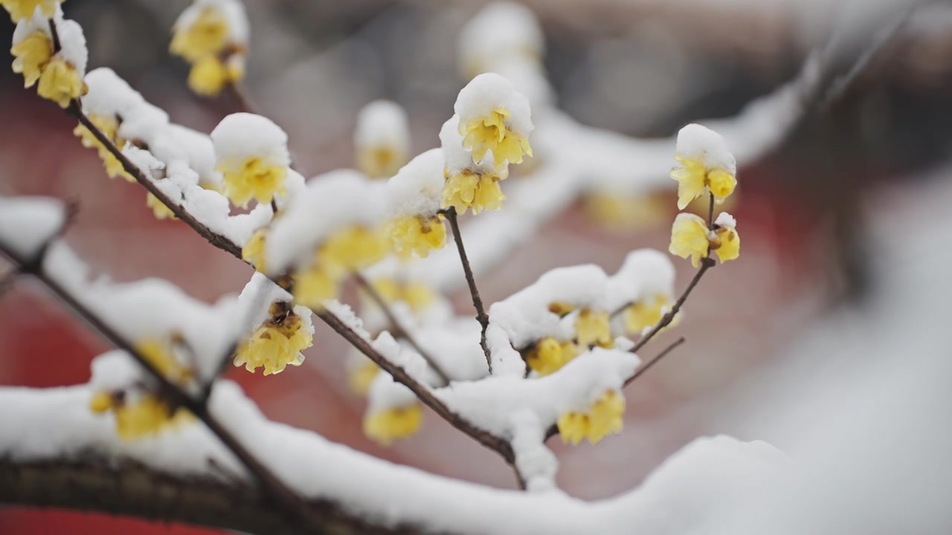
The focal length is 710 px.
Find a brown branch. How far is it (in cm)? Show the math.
Pixel: (418, 388)
Edge pixels: (315, 312), (513, 461)
Size in the image = √((513 - 315)² + (461 - 312)²) = 248 px
True size ≈ 7.4 cm
Depth = focal length · true size / size in the image = 710 · 7.4 / 248 = 21.2 cm
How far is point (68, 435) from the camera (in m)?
0.211
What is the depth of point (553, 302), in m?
0.246
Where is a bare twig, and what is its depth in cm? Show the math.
Pixel: (470, 281)
Edge pixels: (449, 206), (491, 372)
Size in the image = √((491 - 449)² + (372 - 206)²) = 171 px
True size ≈ 5.2 cm
Depth = focal length · true size / size in the image = 710 · 5.2 / 171 = 21.6 cm
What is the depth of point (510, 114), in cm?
20.2
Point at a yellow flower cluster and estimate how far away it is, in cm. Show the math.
Pixel: (146, 403)
Edge pixels: (118, 434), (176, 359)
Size in the image = √((176 - 118)² + (434 - 359)²) = 95 px
True size ≈ 2.6 cm
Depth = focal length · true size / size in the image = 710 · 2.6 / 95 = 19.4 cm
